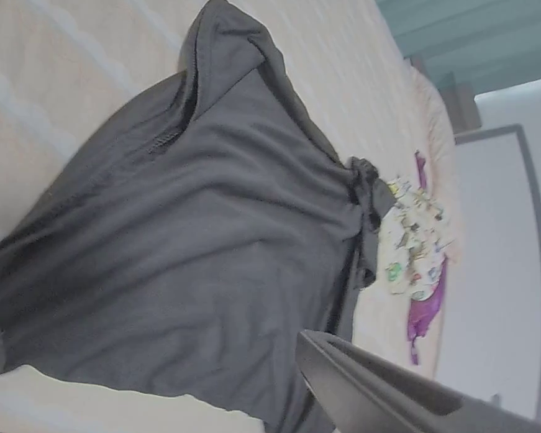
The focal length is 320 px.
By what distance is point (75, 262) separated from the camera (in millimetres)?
164

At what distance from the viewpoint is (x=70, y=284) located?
0.160 m

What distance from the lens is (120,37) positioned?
0.678ft

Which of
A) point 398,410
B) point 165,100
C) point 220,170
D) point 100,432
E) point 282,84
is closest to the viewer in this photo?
point 398,410

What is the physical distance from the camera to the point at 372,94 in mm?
769

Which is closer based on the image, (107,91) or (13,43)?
(13,43)

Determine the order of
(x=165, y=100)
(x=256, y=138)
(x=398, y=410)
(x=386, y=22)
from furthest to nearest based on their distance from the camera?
1. (x=386, y=22)
2. (x=256, y=138)
3. (x=165, y=100)
4. (x=398, y=410)

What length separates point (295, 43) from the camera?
1.506 feet

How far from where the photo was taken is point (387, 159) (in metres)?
0.774

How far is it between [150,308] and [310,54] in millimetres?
455

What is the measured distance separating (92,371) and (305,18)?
581mm

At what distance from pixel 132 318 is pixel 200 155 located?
142mm

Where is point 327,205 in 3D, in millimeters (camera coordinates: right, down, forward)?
(77, -14, 452)

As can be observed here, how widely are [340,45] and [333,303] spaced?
1.636ft

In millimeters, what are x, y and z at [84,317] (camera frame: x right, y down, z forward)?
(-105, 63, 165)

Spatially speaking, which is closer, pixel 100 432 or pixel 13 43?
pixel 13 43

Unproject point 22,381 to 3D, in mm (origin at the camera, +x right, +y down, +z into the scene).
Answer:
(-131, 102, 136)

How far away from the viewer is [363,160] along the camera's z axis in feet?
1.824

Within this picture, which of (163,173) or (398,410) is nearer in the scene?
(398,410)

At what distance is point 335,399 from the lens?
0.085 meters

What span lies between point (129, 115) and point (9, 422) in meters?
0.221

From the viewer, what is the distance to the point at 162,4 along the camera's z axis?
0.247 metres

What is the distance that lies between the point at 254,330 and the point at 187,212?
0.136 m
